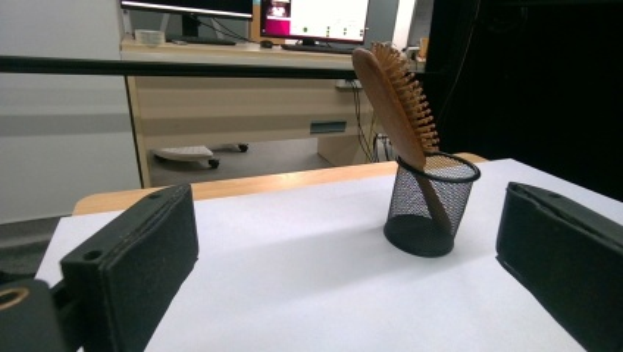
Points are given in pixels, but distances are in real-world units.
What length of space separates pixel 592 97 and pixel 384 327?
55.26 inches

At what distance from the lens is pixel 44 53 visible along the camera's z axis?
1.062 meters

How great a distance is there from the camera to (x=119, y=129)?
125.6 centimetres

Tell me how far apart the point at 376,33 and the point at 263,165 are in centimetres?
326.5

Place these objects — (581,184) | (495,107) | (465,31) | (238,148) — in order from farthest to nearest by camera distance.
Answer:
(238,148), (495,107), (465,31), (581,184)

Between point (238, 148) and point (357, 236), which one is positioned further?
point (238, 148)

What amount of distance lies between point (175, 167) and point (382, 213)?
5.824 ft

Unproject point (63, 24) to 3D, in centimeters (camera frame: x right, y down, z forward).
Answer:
(-82.7, -50.6, 105.4)

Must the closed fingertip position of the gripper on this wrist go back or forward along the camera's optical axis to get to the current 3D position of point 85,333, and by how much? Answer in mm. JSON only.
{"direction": "back", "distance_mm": 56}

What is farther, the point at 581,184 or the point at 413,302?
the point at 581,184

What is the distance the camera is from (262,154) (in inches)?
88.24

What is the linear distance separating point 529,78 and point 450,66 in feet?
1.084

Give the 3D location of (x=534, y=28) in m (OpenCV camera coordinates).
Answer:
(0.927, -0.617, 1.321)

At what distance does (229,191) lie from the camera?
503mm

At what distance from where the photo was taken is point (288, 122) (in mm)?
1597

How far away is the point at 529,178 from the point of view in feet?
1.977

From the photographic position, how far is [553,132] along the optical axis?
131.9 centimetres

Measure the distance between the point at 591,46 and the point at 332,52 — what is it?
3.466 ft

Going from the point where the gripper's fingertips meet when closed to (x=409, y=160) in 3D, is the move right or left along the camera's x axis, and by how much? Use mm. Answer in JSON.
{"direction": "right", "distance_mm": 88}

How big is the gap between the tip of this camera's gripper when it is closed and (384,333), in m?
0.196

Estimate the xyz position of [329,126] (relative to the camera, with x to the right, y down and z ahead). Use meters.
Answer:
(0.094, -0.263, 1.709)

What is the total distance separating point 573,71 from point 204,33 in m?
1.747

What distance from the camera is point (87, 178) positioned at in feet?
4.199

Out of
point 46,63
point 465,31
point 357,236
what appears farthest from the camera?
point 465,31

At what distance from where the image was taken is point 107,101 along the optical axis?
3.937 ft

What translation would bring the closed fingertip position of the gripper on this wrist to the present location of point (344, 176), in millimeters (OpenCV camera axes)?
(49, -6, 468)

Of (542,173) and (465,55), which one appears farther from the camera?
(465,55)
